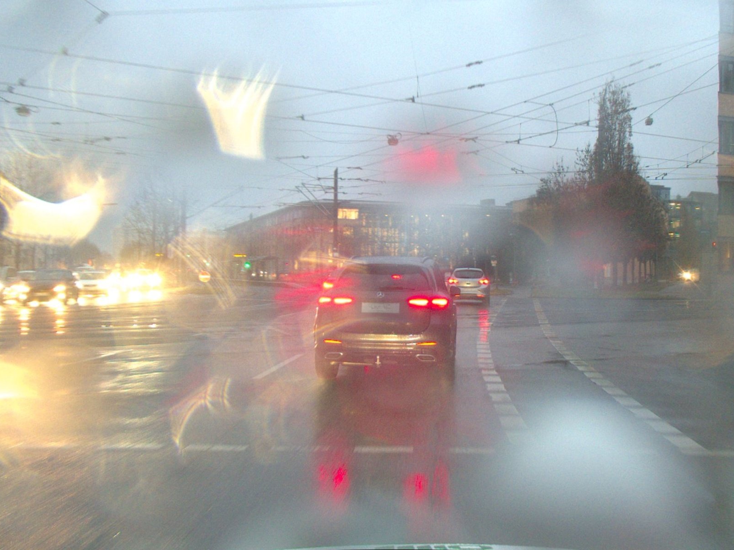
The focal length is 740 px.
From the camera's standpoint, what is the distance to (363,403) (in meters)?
8.65

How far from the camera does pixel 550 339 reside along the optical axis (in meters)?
15.3

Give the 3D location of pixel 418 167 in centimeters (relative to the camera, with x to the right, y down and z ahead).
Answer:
(61, -121, 876)

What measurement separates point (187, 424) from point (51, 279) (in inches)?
1033

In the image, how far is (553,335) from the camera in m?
16.0

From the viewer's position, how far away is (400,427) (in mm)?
8636

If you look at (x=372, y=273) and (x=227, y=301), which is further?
(x=227, y=301)

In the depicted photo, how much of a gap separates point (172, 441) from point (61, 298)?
2679cm

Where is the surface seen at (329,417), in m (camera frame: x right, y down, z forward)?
(-0.44, 1.61, 8.78)

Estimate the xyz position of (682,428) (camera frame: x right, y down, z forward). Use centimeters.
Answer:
(304, 141, 703)

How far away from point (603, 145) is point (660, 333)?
131 feet

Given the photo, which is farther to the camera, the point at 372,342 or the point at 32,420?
the point at 372,342

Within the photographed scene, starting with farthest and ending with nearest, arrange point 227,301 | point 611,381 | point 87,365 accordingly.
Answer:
point 227,301 > point 87,365 > point 611,381

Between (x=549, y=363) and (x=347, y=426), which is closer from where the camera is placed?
(x=347, y=426)

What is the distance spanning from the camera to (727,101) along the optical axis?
44.3 m

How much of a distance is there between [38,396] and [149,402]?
1.42 meters

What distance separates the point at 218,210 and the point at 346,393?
37.7 meters

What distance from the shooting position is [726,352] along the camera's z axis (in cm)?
1351

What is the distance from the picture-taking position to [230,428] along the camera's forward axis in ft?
22.6

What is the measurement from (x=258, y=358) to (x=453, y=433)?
7.92 ft

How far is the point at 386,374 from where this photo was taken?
8.80 metres

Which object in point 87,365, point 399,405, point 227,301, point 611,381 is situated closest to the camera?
point 399,405

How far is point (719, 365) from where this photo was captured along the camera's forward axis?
11.7 m
